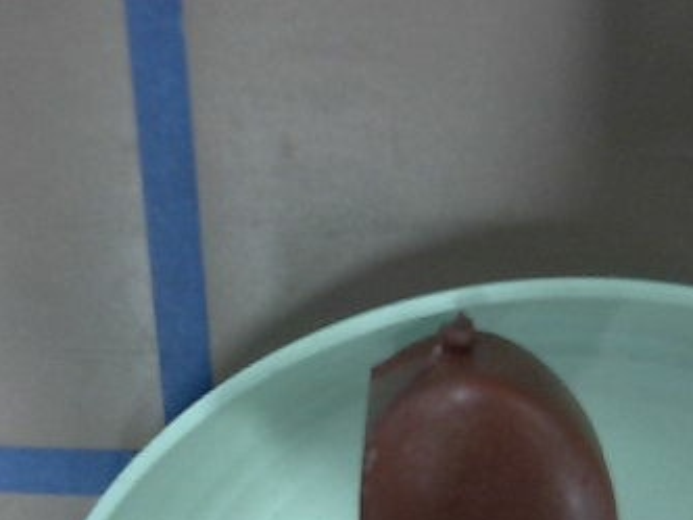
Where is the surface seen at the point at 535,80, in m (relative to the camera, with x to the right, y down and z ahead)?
(0.034, -0.032, 0.174)

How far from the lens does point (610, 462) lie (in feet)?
0.616

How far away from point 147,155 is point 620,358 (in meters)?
0.096

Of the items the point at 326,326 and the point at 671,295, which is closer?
the point at 671,295

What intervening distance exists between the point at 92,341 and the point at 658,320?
4.31 inches

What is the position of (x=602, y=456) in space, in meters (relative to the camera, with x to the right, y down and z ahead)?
(0.038, 0.030, 0.144)

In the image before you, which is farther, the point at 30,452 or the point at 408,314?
the point at 30,452

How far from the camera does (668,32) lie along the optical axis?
0.554ft

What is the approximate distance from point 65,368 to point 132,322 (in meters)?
0.018

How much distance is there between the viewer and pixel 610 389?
0.182 m

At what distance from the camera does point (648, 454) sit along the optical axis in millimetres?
186

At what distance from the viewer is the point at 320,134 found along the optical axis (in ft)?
0.594

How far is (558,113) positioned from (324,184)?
0.045 meters

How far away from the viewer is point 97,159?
0.615 ft

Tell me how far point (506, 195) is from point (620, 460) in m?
0.057

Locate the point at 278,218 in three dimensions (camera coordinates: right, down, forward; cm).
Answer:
(-1.3, -0.8, 18.6)

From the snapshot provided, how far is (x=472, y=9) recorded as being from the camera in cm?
17.2

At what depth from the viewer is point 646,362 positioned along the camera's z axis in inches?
7.01

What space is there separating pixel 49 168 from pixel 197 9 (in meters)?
0.042

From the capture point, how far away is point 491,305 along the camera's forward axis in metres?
0.171

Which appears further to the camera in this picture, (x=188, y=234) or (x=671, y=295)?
(x=188, y=234)
